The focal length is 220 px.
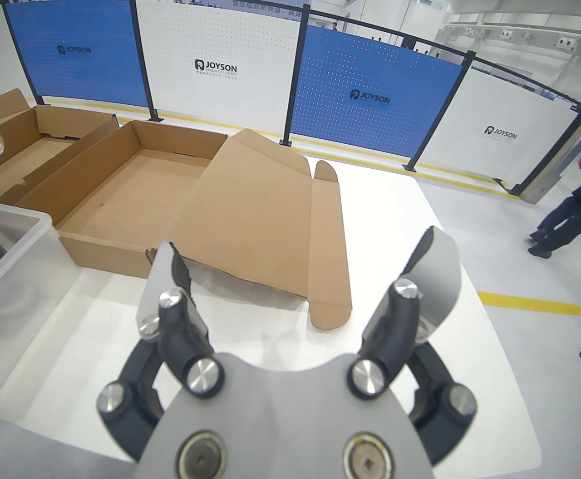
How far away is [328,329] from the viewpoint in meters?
0.27

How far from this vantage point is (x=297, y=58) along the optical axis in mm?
1901

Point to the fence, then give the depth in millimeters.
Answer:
(372, 90), 2016 millimeters

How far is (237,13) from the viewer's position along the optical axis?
1.70 metres

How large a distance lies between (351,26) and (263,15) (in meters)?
0.76

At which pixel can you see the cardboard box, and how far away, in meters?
[103, 255], 0.259 meters

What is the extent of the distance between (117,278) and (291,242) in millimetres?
244

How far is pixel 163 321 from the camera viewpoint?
0.07 meters

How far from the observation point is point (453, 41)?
2393 mm

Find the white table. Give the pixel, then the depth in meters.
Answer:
(394, 232), 0.434 meters

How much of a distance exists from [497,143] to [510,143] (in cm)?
13.9

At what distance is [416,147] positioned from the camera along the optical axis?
235.8cm

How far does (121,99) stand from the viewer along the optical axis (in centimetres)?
227.1

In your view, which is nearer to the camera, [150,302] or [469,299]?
[150,302]

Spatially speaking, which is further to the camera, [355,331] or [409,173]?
[409,173]

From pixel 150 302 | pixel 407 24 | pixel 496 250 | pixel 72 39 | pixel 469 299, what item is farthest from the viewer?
pixel 407 24

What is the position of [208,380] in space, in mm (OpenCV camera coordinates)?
(-21, 39, 55)

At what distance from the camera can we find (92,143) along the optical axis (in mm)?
407

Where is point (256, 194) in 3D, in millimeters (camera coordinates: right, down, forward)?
(-58, -61, 373)

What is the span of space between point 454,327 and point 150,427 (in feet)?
1.27
